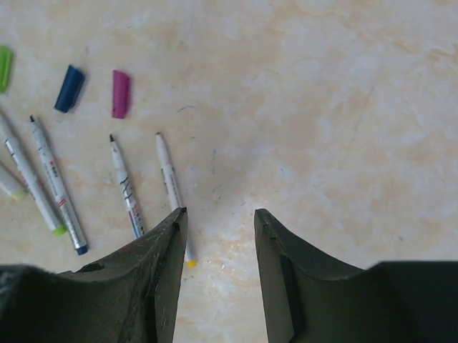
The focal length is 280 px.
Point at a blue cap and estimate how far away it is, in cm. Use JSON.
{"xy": [74, 80], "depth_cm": 24.5}
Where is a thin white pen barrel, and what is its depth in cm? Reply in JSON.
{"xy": [31, 179], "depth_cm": 25.3}
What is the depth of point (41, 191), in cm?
25.6
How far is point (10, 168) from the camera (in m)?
0.259
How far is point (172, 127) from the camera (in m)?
0.261
